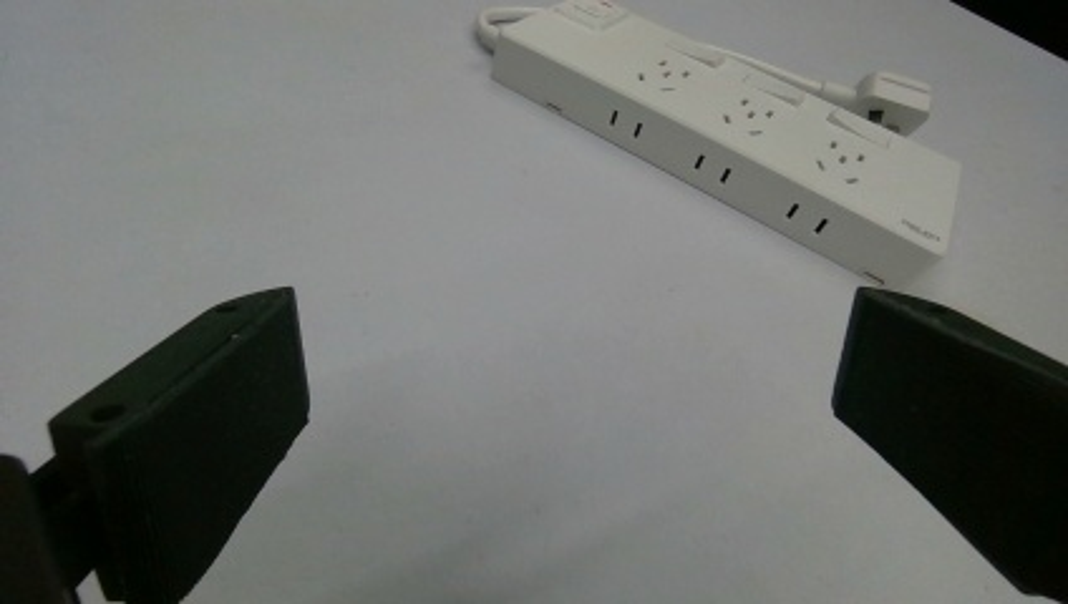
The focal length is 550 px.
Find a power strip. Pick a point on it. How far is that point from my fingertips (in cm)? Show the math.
Where the fingertips would meet: at (583, 333), depth ~ 11.2 cm
Power strip: at (832, 179), depth ~ 22.5 cm
Forward = object depth - fingertip depth = 22.5 - 11.2 = 11.3 cm
Right of the fingertips ~ 11.4 cm
Down from the fingertips ~ -5.7 cm
Total distance = sqrt(forward**2 + right**2 + down**2) = sqrt(11.3**2 + 11.4**2 + (-5.7)**2) = 17.0 cm
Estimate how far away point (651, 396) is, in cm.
16.8
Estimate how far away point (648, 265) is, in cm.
20.7
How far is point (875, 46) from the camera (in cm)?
41.5
